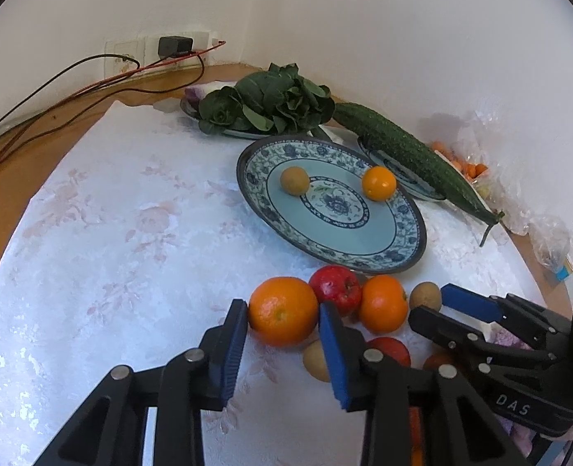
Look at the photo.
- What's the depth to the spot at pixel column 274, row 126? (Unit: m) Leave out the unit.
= 0.244
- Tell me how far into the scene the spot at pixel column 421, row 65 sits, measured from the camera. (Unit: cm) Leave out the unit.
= 41.2
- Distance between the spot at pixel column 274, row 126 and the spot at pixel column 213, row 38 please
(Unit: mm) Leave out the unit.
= 380
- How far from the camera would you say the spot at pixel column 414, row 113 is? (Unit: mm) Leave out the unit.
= 488
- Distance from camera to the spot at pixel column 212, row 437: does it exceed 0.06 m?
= Yes.
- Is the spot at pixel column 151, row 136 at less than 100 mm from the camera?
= No.
